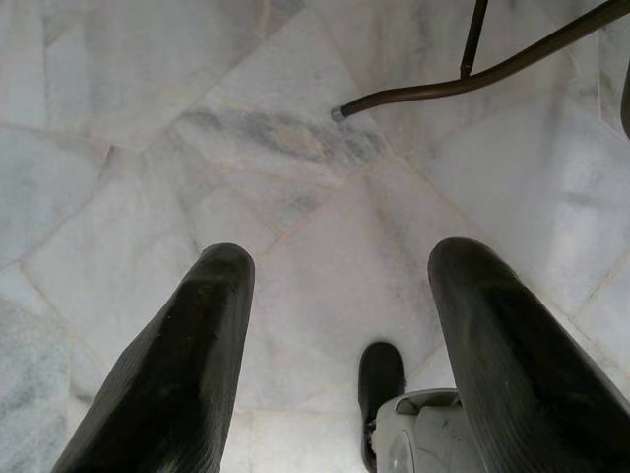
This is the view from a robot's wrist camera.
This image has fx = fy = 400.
Prompt: is point <414, 439> further away than 10 cm from cam
(Y/N)
Response: Y

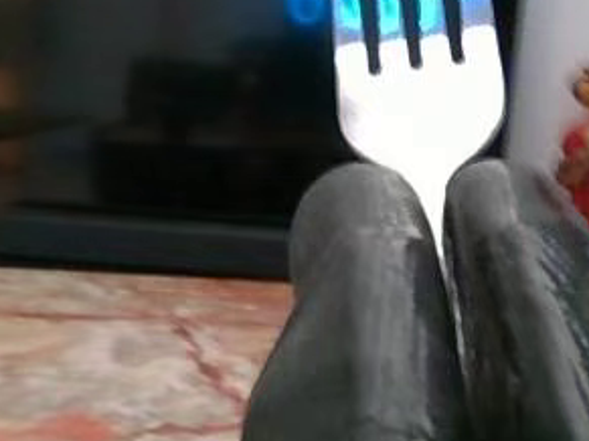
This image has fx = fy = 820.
Prompt: is point <114, 326> further away than 45 cm from cam
(Y/N)
Response: Y

